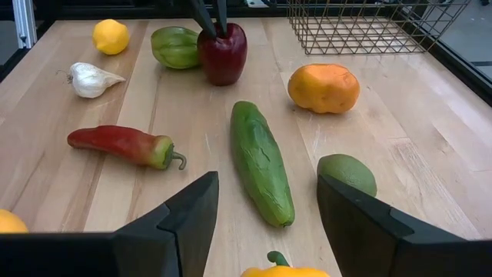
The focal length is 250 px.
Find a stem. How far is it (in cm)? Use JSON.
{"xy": [275, 257], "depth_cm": 18.4}
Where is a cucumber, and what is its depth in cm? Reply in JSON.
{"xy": [257, 157], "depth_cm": 24.4}
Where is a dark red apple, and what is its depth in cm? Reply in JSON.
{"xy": [223, 50], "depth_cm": 32.4}
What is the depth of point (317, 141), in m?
0.311
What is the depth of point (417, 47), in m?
0.479
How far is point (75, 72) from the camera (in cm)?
31.9
